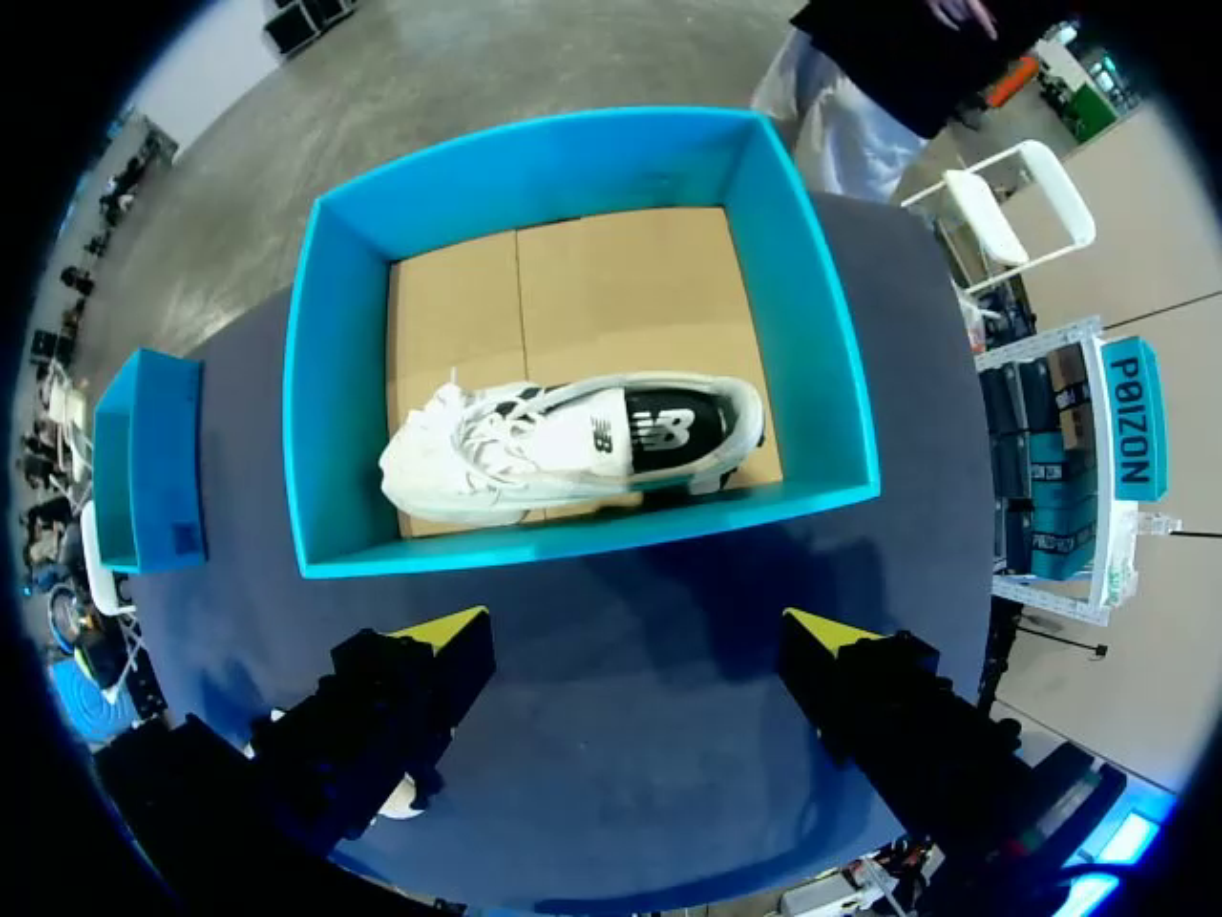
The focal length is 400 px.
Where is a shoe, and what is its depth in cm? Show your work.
Location: (573, 440)
Endpoints: (568, 385), (575, 505)
Apparent span = √((575 − 568)² + (505 − 385)²) = 120 px
True span ≈ 7.4 cm
Depth = focal length × true span ÷ apparent span = 400 × 7.4 ÷ 120 = 24.7 cm
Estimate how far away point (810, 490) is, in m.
0.237
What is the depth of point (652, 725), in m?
0.337
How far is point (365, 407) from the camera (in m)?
0.292
